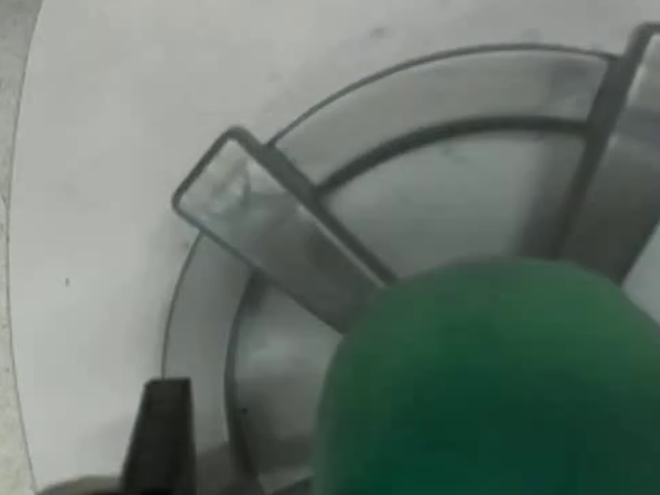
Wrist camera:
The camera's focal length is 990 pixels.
estimated depth of the green plush at pixel 534,452 (cm): 13.0
estimated depth of pixel 35,140 (cm): 20.8
estimated depth of pixel 111,8 (cm): 20.2
estimated depth of pixel 308,95 (cm): 20.1
estimated depth of pixel 90,65 (cm): 20.4
estimated depth of pixel 163,164 (cm): 20.6
range pixel 56,45 to the green plush at pixel 534,452 (cm): 13.0
